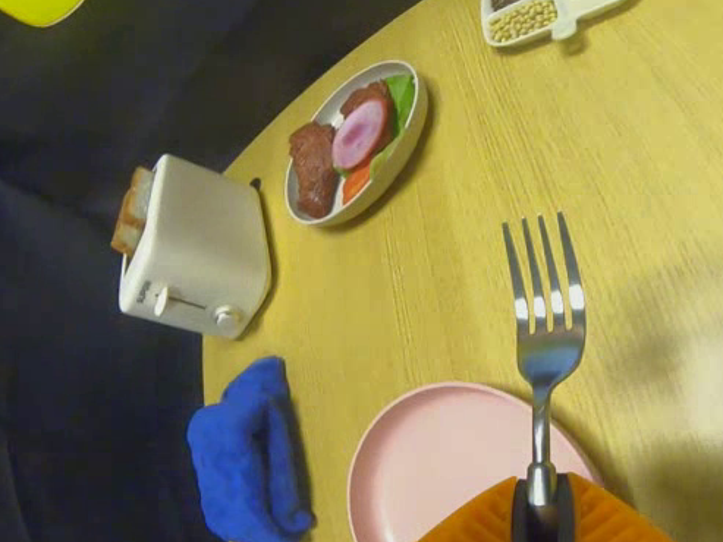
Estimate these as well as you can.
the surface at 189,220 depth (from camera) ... 0.529 metres
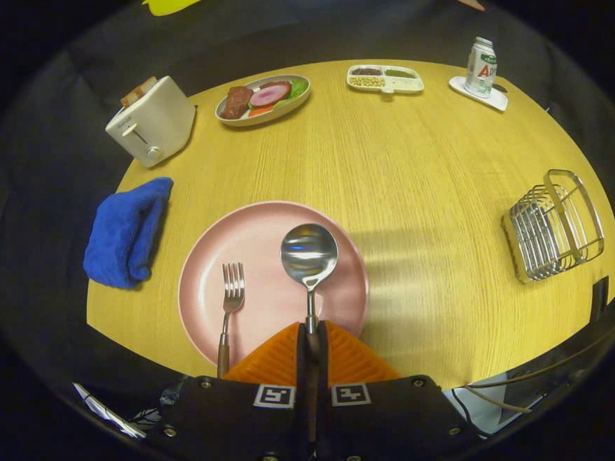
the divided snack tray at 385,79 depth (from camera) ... 0.370 metres
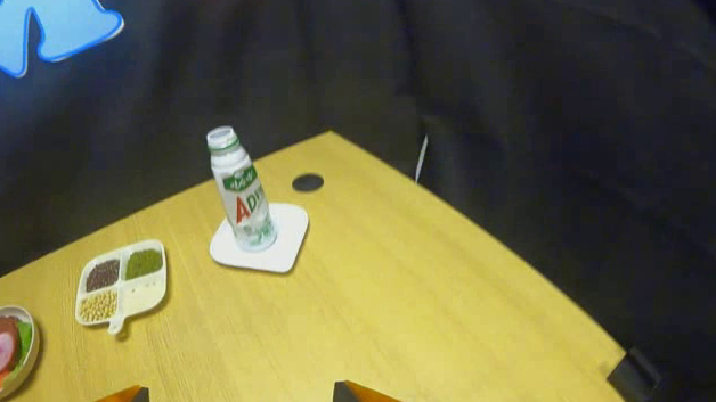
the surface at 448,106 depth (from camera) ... 0.823 metres
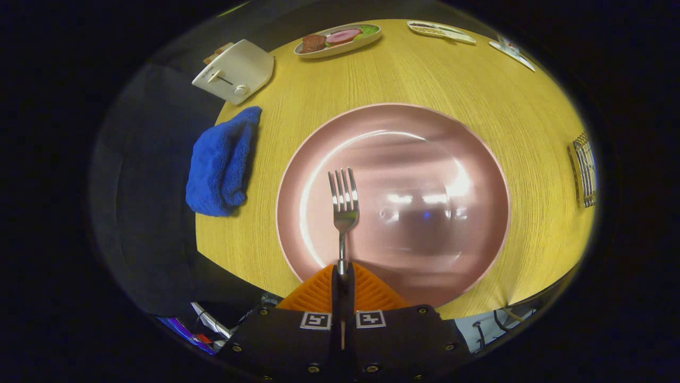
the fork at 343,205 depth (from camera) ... 0.161 metres
